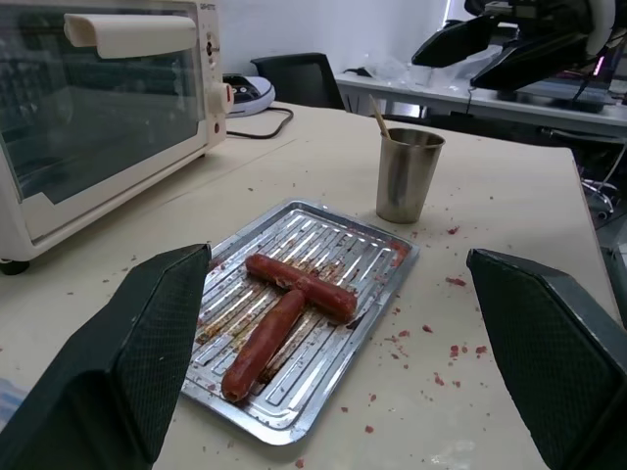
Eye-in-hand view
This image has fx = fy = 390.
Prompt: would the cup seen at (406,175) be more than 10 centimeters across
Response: No

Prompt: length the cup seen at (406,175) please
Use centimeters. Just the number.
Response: 9.7

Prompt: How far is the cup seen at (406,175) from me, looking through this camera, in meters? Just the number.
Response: 0.370

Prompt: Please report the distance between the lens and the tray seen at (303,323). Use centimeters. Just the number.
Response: 25.7

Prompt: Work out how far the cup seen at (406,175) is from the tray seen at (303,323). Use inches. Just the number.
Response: 7.4

